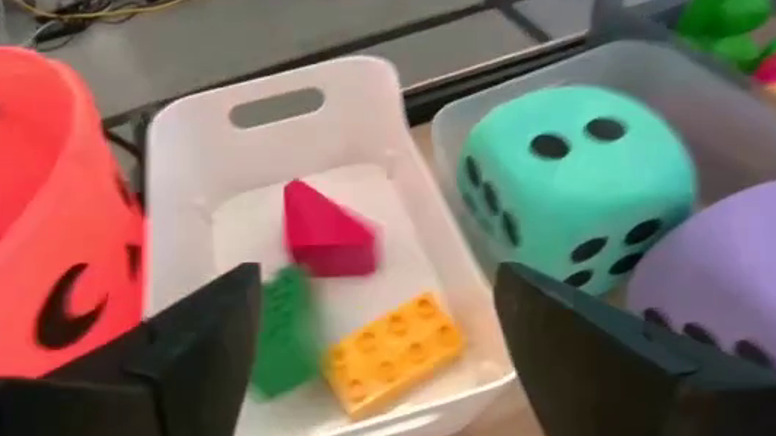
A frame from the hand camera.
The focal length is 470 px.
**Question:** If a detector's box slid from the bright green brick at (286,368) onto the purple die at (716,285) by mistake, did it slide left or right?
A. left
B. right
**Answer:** B

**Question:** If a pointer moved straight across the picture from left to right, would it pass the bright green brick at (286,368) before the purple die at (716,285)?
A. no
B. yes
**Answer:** B

